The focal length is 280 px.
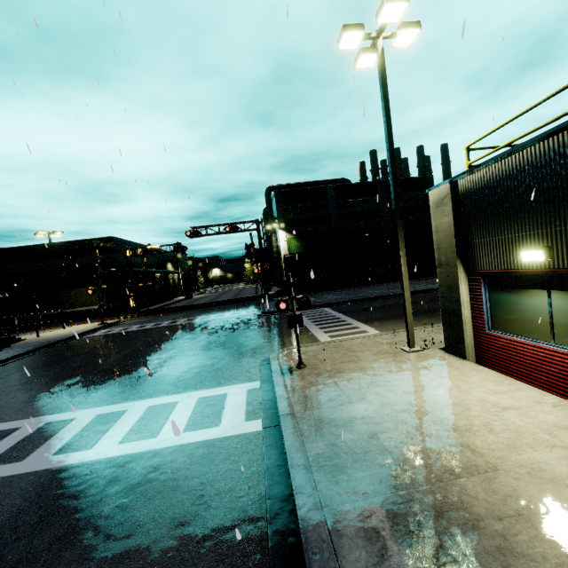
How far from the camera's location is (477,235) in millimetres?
7117

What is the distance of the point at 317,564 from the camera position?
116 inches

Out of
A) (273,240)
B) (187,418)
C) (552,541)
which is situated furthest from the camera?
(273,240)

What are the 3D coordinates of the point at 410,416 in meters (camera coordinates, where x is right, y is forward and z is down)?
(2.43, 5.45, 2.55)

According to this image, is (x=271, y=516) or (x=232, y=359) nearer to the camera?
(x=271, y=516)

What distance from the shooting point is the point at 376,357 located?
8.99 m

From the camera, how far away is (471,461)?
4121 millimetres

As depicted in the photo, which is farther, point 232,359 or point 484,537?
point 232,359

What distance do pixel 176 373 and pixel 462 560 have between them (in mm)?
9951

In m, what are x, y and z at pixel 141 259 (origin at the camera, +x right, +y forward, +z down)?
(-24.91, 49.66, -4.27)

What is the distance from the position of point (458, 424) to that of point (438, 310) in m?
12.7

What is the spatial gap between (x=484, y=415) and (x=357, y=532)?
11.3 ft

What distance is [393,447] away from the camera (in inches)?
182

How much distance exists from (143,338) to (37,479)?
14695 millimetres

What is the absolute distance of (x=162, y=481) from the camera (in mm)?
4906

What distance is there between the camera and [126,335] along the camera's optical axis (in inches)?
856

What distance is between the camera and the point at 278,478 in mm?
4527

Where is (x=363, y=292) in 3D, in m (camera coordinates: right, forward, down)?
(8.72, 31.17, 0.93)

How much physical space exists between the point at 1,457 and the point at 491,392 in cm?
1080

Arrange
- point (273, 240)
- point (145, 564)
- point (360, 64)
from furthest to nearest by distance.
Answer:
point (273, 240)
point (360, 64)
point (145, 564)

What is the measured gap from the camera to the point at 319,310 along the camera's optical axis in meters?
22.0

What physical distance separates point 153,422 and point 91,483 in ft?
6.54

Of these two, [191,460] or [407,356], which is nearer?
[191,460]
